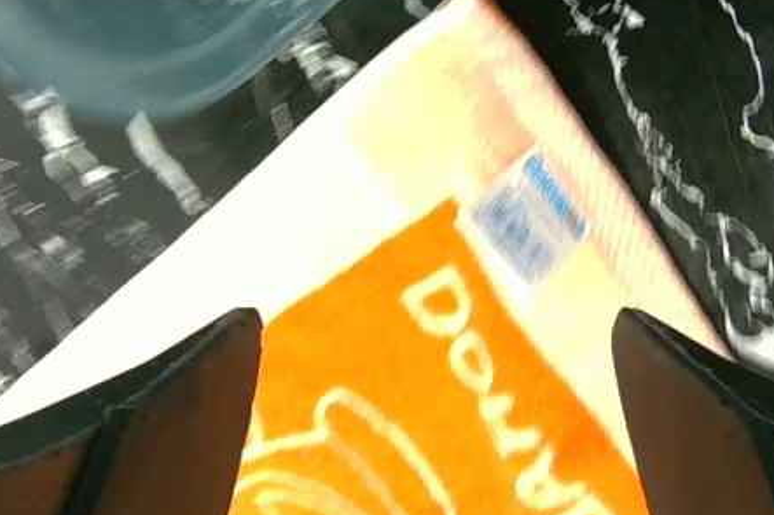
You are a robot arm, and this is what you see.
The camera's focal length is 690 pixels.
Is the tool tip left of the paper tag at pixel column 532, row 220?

yes

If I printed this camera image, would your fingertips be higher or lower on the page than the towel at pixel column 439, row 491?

higher

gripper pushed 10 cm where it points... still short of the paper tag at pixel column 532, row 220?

no

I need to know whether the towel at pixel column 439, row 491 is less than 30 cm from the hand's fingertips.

yes

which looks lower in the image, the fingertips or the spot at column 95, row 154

the fingertips

